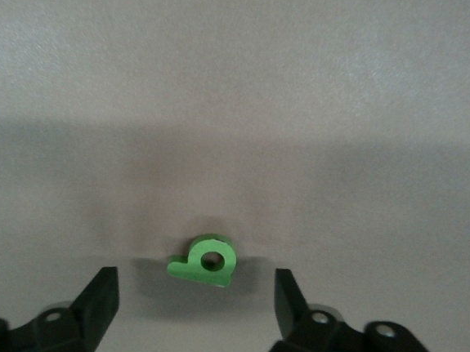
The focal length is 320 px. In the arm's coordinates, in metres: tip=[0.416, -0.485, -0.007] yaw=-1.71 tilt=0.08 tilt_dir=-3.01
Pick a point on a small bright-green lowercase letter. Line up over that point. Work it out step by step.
Small bright-green lowercase letter: at (206, 262)
Going straight down, the gripper lands at: (196, 288)
Offset right in the image ≈ 0.006 m
Offset up in the image ≈ 0.016 m
Image right, in the arm's axes = (cos(yaw), sin(yaw)) = (cos(-1.71), sin(-1.71)) = (-0.139, -0.990)
Image up, in the arm's axes = (-sin(yaw), cos(yaw)) = (0.990, -0.139)
Move = offset right × image right + offset up × image up = 0.006 × (-0.139, -0.990) + 0.016 × (0.990, -0.139) = (0.015, -0.008) m
New position = tip + move = (0.416, -0.485) + (0.015, -0.008) = (0.431, -0.493) m
Length of the move = √(0.015² + (-0.008)²) = 0.017 m
Lined up already (within 0.02 m)? 0.017 < 0.02, so yes
